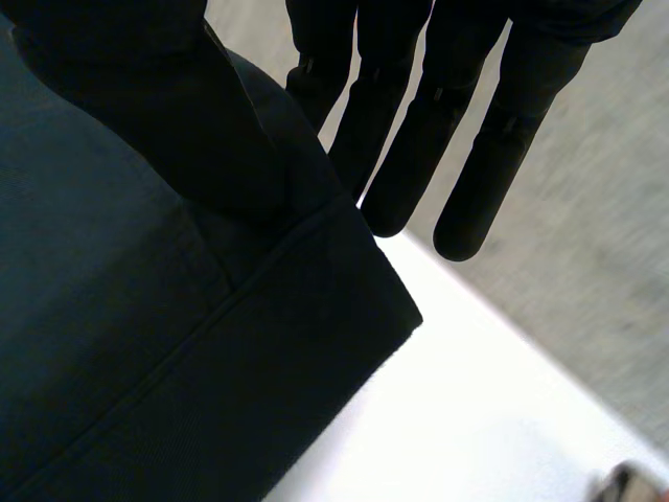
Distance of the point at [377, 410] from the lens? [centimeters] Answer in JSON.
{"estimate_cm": 32.4}
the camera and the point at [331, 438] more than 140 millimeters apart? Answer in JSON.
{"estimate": true}
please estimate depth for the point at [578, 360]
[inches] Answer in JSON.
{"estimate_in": 23.1}
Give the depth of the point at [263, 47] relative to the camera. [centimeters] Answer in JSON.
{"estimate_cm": 78.6}
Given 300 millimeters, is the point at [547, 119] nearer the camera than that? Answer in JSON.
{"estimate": false}
